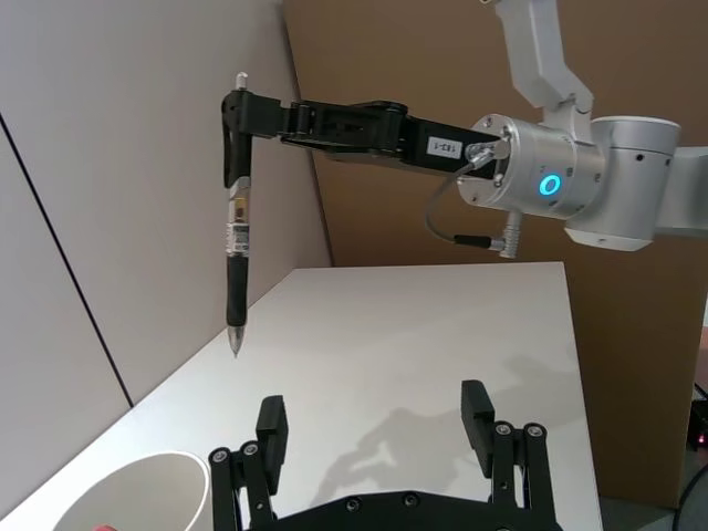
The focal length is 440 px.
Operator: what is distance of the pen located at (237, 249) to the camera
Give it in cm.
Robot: 24.3 centimetres
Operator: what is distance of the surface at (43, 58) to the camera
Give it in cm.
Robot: 44.5 centimetres
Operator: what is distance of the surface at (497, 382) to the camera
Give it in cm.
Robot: 47.6 centimetres
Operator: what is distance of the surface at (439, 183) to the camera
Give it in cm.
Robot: 83.3 centimetres
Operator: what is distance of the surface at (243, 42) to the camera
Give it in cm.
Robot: 73.7 centimetres
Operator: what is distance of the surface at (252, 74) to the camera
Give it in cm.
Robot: 76.3 centimetres
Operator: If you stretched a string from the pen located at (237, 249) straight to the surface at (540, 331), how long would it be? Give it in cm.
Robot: 45.2 centimetres
